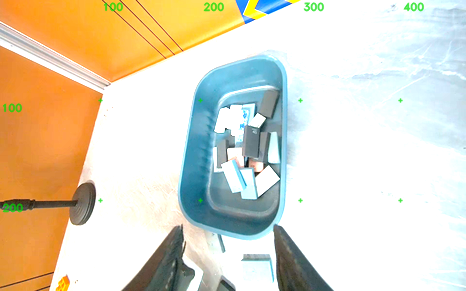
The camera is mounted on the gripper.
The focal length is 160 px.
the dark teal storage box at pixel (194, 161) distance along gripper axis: 181 millimeters.
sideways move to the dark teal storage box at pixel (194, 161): Left 61 millimeters.
